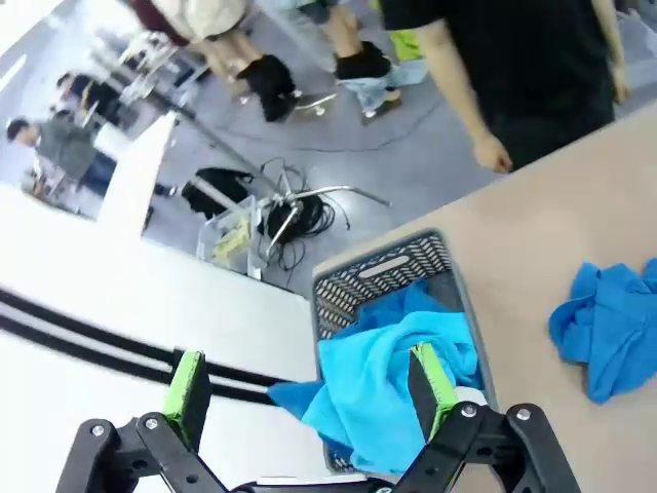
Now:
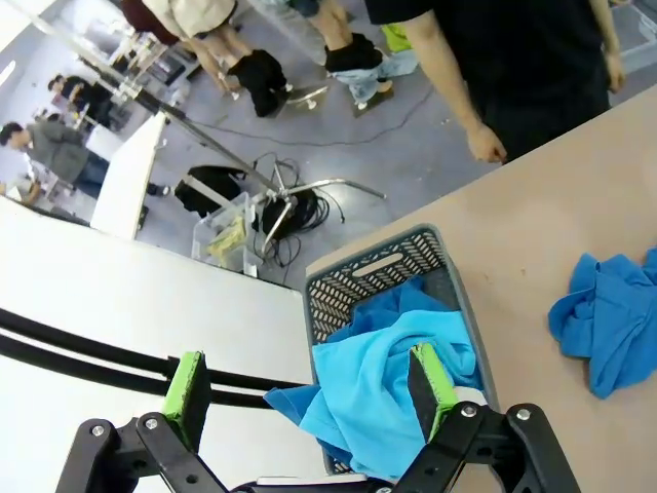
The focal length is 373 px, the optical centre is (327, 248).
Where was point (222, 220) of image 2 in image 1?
[227, 222]
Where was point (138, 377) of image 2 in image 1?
[143, 367]
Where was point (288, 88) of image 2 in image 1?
[297, 94]
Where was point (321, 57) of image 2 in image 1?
[331, 64]
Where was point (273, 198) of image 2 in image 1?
[279, 202]
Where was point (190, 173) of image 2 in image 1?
[198, 174]
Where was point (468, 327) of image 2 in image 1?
[471, 327]
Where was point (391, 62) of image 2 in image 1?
[400, 70]
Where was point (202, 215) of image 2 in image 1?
[208, 216]
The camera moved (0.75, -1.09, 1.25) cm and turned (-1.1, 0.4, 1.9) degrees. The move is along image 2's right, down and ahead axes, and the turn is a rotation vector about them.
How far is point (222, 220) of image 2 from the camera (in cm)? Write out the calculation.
Same point in image 1: (227, 222)
Lens distortion: small
With the camera's turn undone = (227, 222) rotated by (1.1, -0.4, -1.9) degrees = (223, 218)
Shift in y = 218 - 220 = -2 px, too small to triangulate
Estimated depth ≈ 243.7 cm
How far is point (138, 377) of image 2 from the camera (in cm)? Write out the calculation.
Same point in image 1: (143, 367)
Lens distortion: too large to triangulate
Estimated depth ≈ 43.4 cm
